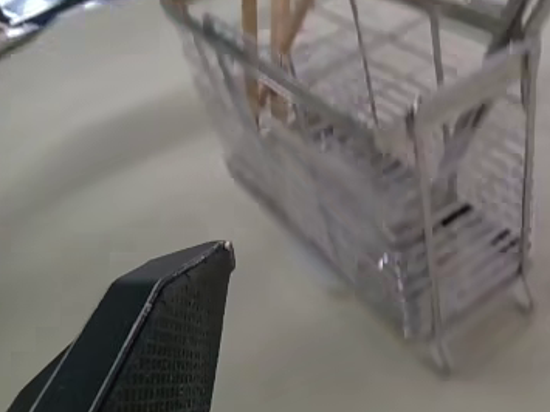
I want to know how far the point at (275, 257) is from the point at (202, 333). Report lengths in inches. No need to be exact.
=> 11 in
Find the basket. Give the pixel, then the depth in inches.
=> (374, 152), 8 in
